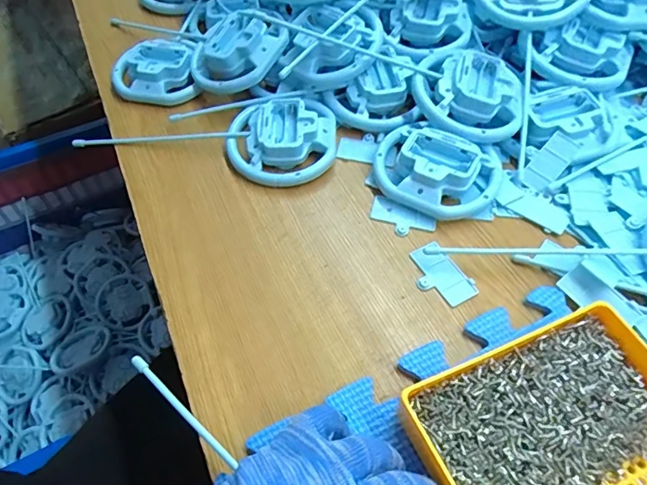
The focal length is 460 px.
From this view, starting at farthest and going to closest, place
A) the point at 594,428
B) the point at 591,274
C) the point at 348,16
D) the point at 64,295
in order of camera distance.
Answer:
1. the point at 64,295
2. the point at 348,16
3. the point at 591,274
4. the point at 594,428

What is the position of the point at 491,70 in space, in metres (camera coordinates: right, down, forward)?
(0.153, -0.159, 0.442)

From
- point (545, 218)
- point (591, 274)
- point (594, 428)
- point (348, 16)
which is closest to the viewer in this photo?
point (594, 428)

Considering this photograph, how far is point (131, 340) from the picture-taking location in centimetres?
81.1

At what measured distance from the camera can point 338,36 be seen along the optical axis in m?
0.443

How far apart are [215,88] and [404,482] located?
0.384 meters

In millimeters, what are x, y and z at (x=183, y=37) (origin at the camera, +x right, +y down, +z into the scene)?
(-157, -231, 505)

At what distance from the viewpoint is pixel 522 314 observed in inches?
13.73

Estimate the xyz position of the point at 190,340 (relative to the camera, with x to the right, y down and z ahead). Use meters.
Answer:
(-0.095, 0.070, 0.320)

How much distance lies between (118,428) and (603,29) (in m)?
0.636

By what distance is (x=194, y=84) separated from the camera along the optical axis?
47.3cm

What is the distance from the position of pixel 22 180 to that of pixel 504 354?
98.8 cm

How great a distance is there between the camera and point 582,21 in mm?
469

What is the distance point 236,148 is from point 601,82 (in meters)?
0.345

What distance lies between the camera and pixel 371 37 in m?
0.450

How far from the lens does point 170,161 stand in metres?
0.429

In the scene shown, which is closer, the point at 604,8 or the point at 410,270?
the point at 410,270

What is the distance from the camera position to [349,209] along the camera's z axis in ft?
1.303

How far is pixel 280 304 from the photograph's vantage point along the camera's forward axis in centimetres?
34.4

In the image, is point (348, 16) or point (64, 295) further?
point (64, 295)

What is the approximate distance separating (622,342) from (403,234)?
160 millimetres

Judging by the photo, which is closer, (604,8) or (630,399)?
(630,399)

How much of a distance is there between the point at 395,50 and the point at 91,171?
2.621 ft
